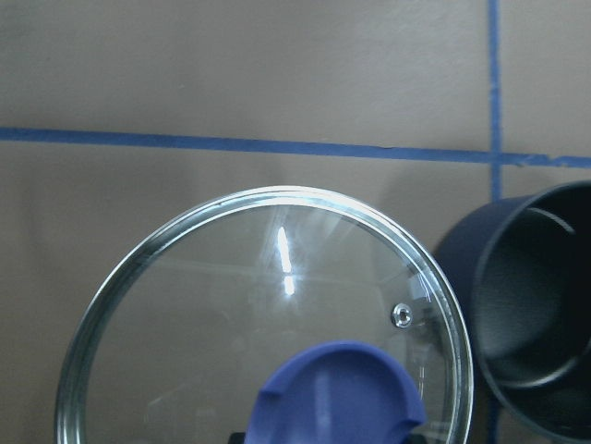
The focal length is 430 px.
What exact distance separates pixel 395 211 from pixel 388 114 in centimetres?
8.0

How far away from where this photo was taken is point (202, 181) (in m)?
0.337

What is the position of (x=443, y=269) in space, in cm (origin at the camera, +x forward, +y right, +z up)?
(32.7, 11.2, -3.4)

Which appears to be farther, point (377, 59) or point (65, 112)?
point (377, 59)

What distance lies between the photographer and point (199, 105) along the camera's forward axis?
0.338 meters

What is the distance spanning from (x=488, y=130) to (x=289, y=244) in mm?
220

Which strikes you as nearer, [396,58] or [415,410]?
[415,410]

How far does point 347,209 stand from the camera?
0.228m

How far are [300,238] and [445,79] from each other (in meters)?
0.210

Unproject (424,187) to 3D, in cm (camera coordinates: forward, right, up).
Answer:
(35.6, 10.6, 3.1)

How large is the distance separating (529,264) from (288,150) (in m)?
0.223

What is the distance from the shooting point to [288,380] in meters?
0.137

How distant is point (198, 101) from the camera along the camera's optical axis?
33.8 centimetres

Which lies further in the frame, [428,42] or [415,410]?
[428,42]

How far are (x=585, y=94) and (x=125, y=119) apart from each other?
389mm

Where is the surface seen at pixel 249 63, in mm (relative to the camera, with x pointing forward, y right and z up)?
(343, -37, 128)

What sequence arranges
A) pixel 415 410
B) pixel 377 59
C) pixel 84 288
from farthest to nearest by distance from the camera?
pixel 377 59 → pixel 84 288 → pixel 415 410

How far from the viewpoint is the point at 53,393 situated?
0.321 m

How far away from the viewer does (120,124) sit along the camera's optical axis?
1.087 feet

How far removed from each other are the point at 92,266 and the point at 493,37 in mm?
378

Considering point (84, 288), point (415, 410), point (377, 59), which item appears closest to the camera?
point (415, 410)

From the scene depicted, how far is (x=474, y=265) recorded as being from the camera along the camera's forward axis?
10.85 inches

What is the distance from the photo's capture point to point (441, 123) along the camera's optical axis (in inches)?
14.13
